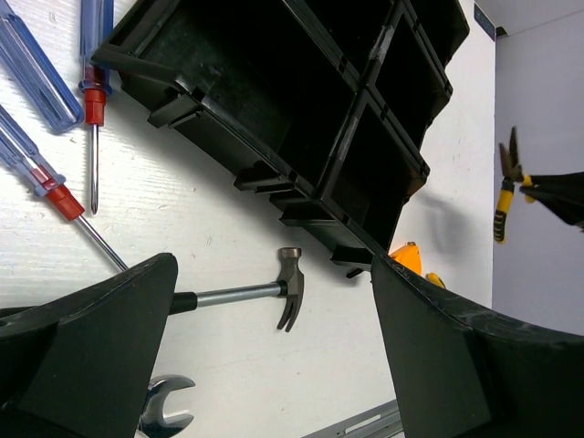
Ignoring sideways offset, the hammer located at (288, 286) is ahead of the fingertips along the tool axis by 0.090 metres.
